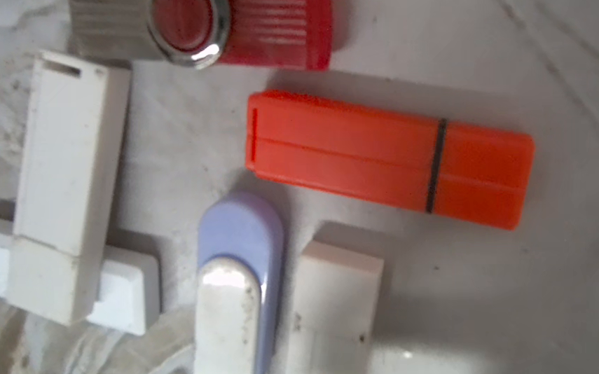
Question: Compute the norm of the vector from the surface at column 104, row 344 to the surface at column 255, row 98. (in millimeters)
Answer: I get 86mm.

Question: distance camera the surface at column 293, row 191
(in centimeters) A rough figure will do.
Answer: 11cm, roughly.

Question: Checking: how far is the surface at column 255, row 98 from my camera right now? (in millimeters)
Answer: Roughly 95mm.

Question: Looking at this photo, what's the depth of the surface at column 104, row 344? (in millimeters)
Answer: It's about 142mm away.

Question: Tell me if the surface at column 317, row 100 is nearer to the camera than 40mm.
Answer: no

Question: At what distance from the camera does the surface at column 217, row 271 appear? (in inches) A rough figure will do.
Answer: Around 4in.

